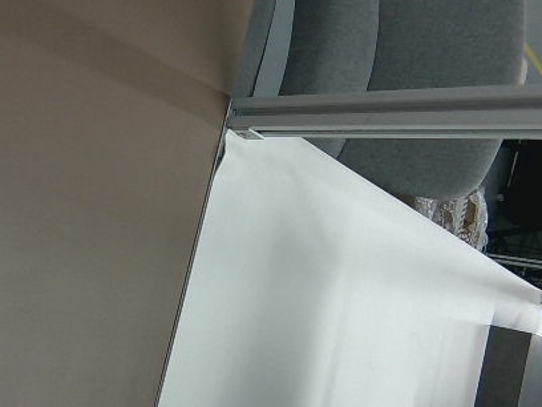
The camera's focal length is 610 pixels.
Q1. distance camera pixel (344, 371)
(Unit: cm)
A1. around 81.2 centimetres

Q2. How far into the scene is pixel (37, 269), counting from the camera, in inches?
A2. around 17.5 inches

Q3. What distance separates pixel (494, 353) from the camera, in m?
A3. around 1.239 metres

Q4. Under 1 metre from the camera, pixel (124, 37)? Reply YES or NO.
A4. YES

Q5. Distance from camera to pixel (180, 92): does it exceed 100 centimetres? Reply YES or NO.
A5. NO

